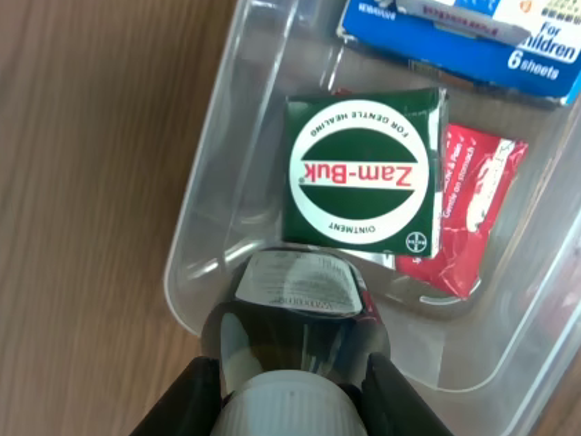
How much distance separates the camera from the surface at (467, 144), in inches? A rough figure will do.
Its depth is about 8 in.
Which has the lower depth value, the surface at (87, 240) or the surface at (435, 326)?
Looks like the surface at (435, 326).
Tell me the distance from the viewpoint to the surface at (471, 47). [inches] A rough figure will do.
Estimated at 7 in.
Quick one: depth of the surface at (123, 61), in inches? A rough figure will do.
11 in from the camera.
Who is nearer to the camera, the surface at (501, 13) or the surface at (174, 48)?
Pretty sure it's the surface at (501, 13).
